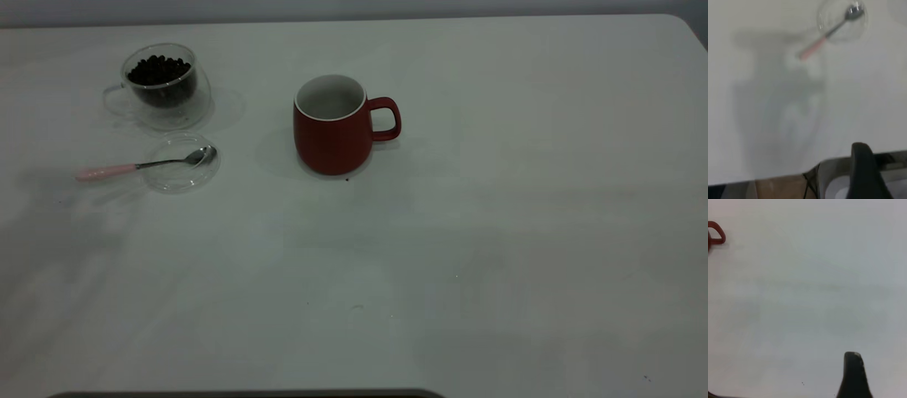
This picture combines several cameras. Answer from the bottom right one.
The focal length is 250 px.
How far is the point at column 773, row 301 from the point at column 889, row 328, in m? about 0.240 metres
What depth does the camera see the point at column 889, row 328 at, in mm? about 498 millimetres
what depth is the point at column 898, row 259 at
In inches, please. about 22.7 inches
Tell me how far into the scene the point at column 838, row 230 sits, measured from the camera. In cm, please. about 61.8 centimetres
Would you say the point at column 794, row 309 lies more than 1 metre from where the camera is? no
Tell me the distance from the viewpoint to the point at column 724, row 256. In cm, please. about 57.9 centimetres
